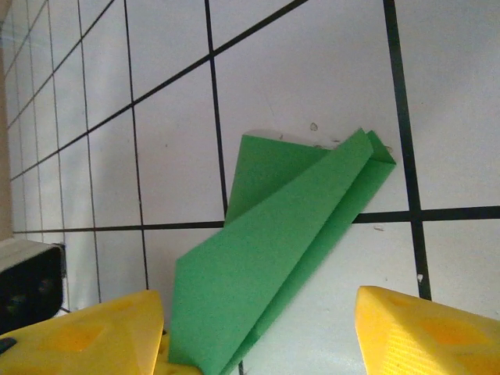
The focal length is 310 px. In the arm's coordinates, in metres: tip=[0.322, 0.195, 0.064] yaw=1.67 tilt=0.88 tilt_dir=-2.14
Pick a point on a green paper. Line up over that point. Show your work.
Green paper: pixel (298, 195)
Going straight down, the gripper lands at: (340, 273)
Offset right in the picture ≈ -0.007 m
Offset up in the picture ≈ 0.033 m
Picture right, in the arm's axes = (cos(yaw), sin(yaw)) = (cos(1.67), sin(1.67)) = (-0.099, 0.995)
Picture up, in the arm's axes = (-sin(yaw), cos(yaw)) = (-0.995, -0.099)
Move = offset right · picture right + offset up · picture up = -0.007 · (-0.099, 0.995) + 0.033 · (-0.995, -0.099) = (-0.032, -0.010) m
New position = tip + move = (0.322, 0.195) + (-0.032, -0.010) = (0.290, 0.185) m
Length of the move = √((-0.032)² + (-0.010)²) = 0.034 m
Lined up already (within 0.02 m)? 0.034 ≥ 0.02, so no
